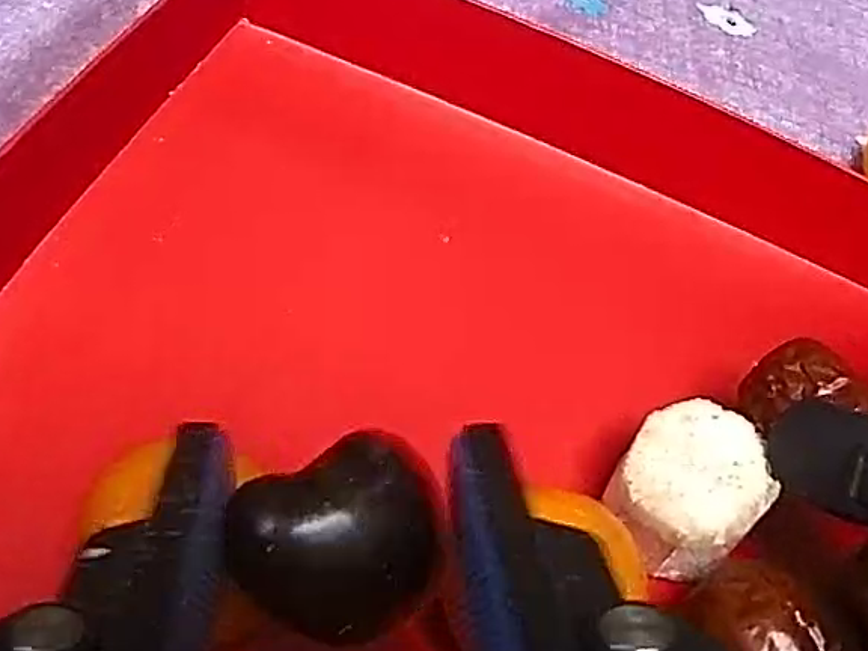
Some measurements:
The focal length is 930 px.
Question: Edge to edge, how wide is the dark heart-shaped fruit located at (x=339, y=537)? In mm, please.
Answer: Edge to edge, the dark heart-shaped fruit located at (x=339, y=537) spans 26 millimetres.

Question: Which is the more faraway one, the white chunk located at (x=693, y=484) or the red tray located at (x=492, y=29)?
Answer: Of the white chunk located at (x=693, y=484) and the red tray located at (x=492, y=29), the more distant from the viewpoint is the red tray.

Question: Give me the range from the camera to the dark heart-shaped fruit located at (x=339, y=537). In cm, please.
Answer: Relative to the camera, the dark heart-shaped fruit located at (x=339, y=537) sits at a depth of 10.3 centimetres.

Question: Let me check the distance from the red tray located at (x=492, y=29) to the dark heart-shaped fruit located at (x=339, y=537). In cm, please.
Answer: A straight line from the red tray located at (x=492, y=29) to the dark heart-shaped fruit located at (x=339, y=537) would be 16.8 centimetres long.

